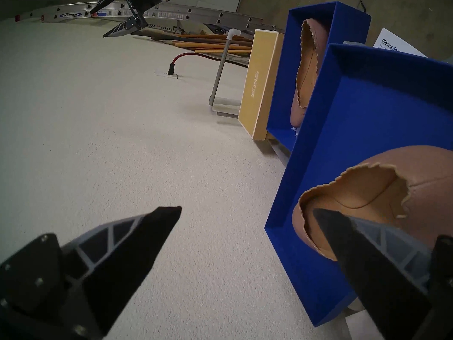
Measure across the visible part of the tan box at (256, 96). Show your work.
Physical size ~ 28.0 cm
Edge pixels: (250, 137), (268, 30)
Size in pixels = sqrt((268 - 250)**2 + (137 - 30)**2) = 109 px
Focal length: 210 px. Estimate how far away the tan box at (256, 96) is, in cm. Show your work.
Depth = focal length * physical size / size in pixels = 210 * 28.0 / 109 = 53.9 cm
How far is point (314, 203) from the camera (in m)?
0.27
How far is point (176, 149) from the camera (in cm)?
54.8
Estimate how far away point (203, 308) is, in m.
0.27
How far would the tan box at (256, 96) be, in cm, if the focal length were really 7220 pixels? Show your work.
Depth = focal length * physical size / size in pixels = 7220 * 28.0 / 109 = 1854.7 cm
